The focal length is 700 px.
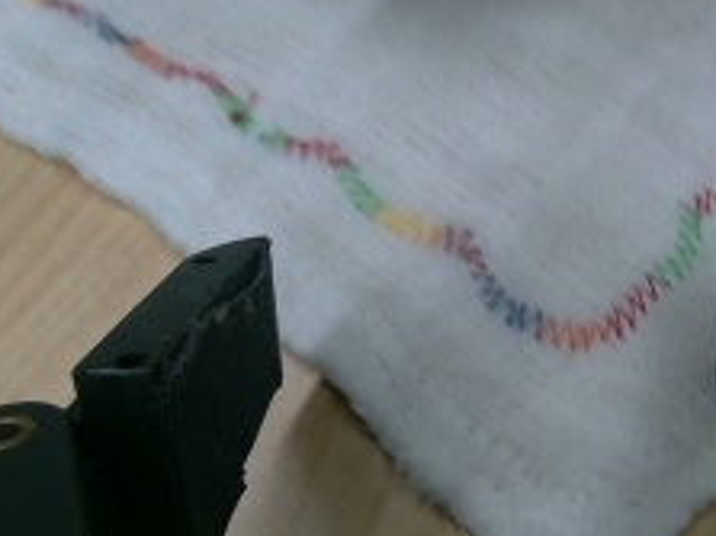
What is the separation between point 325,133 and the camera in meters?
0.13

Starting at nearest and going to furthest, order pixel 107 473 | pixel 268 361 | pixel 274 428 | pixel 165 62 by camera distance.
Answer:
pixel 107 473 < pixel 268 361 < pixel 274 428 < pixel 165 62

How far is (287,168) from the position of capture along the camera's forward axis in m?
0.13

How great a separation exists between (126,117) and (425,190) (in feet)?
0.20

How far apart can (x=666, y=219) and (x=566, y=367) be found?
0.03m

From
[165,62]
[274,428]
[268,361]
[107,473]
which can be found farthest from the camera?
[165,62]

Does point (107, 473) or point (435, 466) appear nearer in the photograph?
point (107, 473)

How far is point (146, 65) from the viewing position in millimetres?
145

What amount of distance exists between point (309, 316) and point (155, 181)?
4.1 centimetres

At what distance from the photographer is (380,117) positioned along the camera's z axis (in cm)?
13.0

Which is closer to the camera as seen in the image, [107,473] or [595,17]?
[107,473]

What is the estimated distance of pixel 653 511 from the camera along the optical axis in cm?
9.4

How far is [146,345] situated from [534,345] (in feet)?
0.20

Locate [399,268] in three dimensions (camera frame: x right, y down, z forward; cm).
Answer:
(0.7, 0.0, 11.7)

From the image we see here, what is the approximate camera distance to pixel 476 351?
10.9 cm

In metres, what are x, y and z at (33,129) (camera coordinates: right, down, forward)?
(-0.061, -0.026, 0.144)

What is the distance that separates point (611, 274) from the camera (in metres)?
0.11

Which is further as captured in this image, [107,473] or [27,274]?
[27,274]

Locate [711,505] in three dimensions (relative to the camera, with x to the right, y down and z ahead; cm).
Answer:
(5.1, 3.4, 9.3)

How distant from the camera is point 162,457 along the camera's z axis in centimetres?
6.6

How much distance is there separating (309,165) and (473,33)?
0.04 metres

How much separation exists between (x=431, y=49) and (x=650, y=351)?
7.0 centimetres

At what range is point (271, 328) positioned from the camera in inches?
3.63
